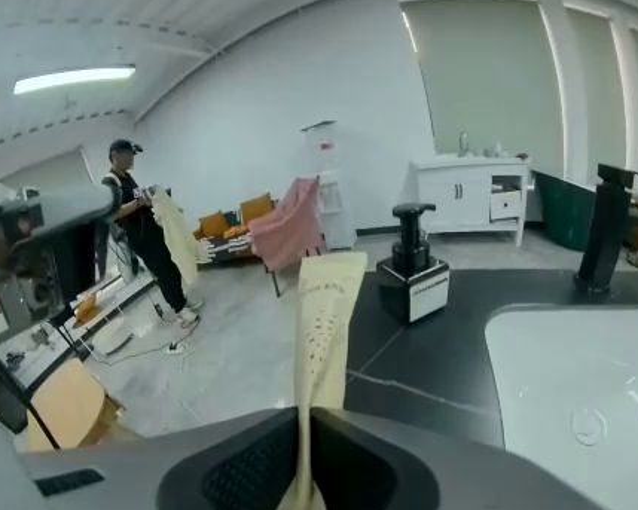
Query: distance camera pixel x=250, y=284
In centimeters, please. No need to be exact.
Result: About 238 centimeters.
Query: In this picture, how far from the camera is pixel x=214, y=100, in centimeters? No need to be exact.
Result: About 269 centimeters.
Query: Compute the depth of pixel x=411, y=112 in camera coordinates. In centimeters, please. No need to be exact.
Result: About 216 centimeters.
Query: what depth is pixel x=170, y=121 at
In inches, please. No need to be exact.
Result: About 118 inches.
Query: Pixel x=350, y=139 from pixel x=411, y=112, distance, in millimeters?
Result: About 715 millimeters.
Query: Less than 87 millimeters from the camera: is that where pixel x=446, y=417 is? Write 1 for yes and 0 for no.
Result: 0
